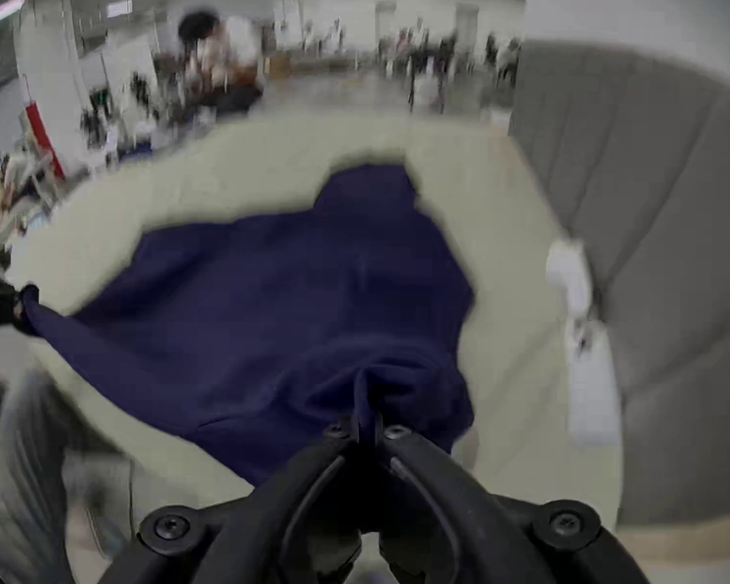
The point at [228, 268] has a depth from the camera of 31.4 cm.
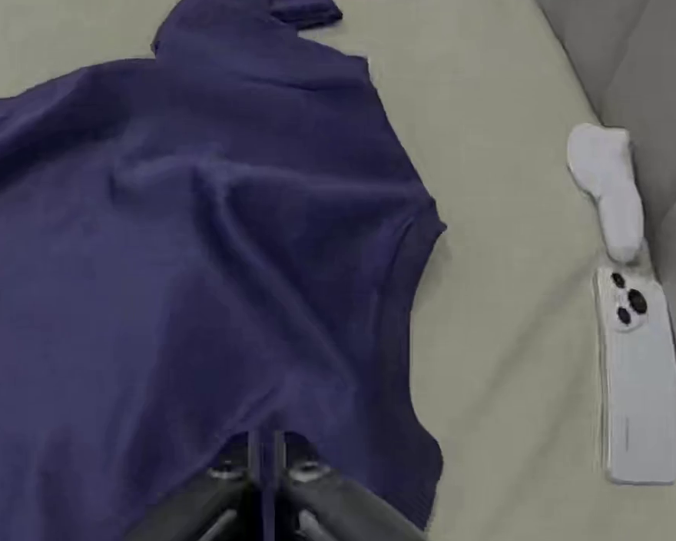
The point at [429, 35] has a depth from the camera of 43.5 cm.
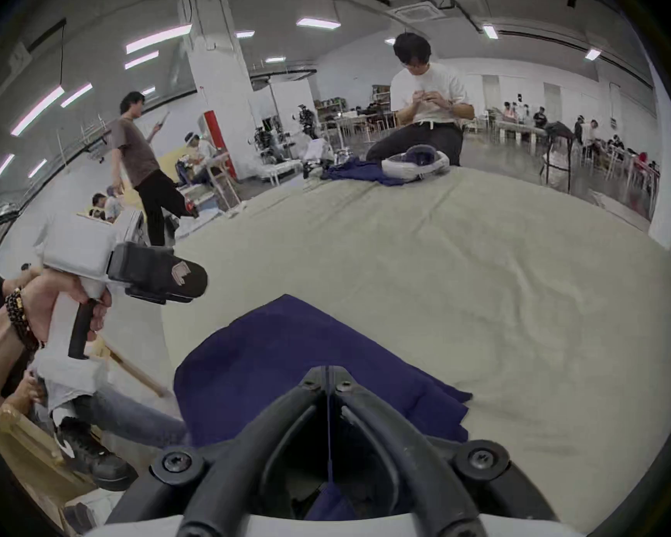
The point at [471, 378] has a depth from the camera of 20.1 cm.
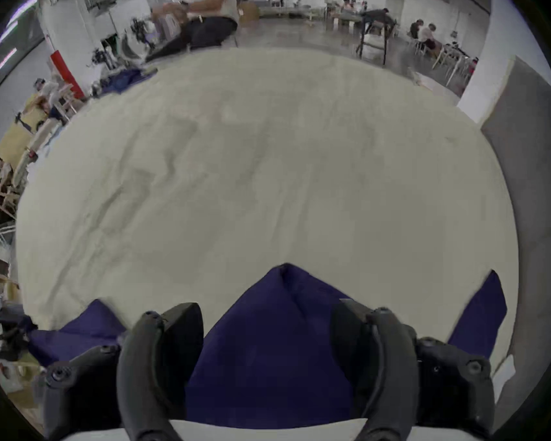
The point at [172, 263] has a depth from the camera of 17.0 cm.
